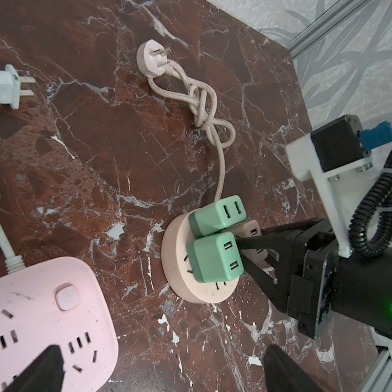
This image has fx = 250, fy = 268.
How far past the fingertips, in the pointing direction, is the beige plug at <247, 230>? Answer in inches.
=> 6.4 in from the fingertips.
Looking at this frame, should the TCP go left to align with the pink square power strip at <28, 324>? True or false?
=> True.
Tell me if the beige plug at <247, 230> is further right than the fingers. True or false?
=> True.
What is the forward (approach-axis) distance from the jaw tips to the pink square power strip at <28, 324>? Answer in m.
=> 0.060 m forward.
